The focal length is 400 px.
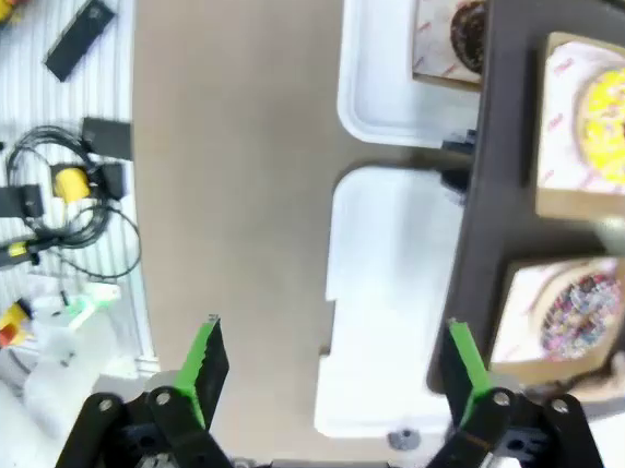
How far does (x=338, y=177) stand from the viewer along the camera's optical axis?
48.3 cm

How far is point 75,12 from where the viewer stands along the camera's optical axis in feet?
1.64

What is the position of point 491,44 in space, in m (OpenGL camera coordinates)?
(0.127, 0.135, -0.238)

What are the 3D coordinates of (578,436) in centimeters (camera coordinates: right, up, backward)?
(6.4, -4.8, -7.0)

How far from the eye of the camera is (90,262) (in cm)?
67.4

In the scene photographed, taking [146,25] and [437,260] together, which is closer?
[146,25]

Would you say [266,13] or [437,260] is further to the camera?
[437,260]

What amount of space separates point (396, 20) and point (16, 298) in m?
0.90

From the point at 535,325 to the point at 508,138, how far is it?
0.16 m

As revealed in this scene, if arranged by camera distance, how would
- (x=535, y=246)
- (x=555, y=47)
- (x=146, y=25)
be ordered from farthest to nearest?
(x=146, y=25)
(x=535, y=246)
(x=555, y=47)

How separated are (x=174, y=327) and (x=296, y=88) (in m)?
0.39

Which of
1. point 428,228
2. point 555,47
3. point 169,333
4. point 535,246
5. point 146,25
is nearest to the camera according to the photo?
point 555,47

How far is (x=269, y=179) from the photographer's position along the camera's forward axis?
48.2 cm

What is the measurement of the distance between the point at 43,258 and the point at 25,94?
0.32 metres

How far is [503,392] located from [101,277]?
75.2 cm

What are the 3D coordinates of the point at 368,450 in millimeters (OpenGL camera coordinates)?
(110, -423, -687)

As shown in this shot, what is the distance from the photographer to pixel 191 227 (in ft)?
1.65

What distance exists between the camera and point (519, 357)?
0.31 metres

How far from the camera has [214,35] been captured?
414mm

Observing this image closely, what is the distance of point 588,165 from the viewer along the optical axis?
25.0cm

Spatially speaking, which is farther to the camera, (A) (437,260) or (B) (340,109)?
(A) (437,260)

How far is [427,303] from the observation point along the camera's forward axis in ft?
1.80

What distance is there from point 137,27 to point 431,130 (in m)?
0.38
